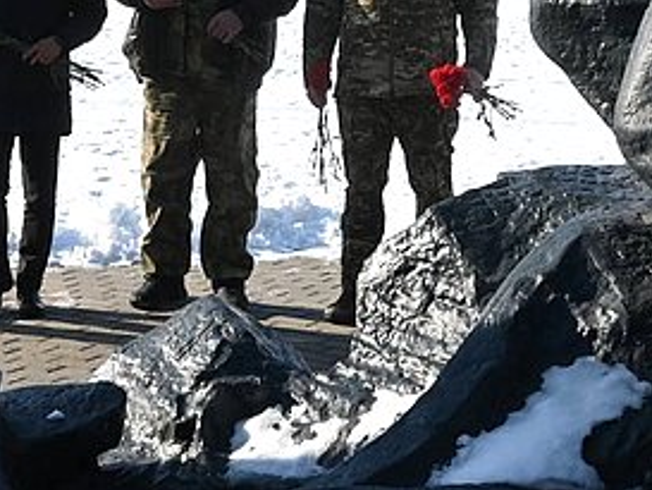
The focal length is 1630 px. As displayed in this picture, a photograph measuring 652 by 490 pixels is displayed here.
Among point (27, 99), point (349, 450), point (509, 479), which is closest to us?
point (509, 479)

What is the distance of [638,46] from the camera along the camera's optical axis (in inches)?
83.8

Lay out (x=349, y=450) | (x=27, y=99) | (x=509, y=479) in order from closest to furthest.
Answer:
(x=509, y=479), (x=349, y=450), (x=27, y=99)

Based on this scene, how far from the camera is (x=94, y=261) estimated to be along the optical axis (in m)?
7.03

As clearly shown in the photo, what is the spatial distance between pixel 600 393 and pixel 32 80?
13.1 ft

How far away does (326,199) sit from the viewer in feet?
26.7

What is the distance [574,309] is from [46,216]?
3977 millimetres

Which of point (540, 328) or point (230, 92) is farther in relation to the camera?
point (230, 92)

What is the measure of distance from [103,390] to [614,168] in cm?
106

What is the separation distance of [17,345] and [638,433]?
3.77m

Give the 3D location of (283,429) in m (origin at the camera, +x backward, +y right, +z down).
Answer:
(-2.65, -0.07, 0.29)

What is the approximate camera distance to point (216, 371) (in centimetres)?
276

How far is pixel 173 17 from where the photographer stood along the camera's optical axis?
5807mm

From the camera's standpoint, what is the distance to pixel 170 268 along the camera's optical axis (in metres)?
6.13

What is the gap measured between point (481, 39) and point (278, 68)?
1002 cm

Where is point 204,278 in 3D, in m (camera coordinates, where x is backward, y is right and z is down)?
(-6.70, -0.50, 0.14)

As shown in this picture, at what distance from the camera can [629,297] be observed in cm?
221

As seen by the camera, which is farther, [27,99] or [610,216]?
[27,99]

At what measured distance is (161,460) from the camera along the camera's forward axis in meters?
2.62

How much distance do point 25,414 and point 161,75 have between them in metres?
3.58

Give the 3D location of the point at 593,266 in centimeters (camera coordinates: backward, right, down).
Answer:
(-227, 36, 3)

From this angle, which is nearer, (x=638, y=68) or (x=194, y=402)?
(x=638, y=68)

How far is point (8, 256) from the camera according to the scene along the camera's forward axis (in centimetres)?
652
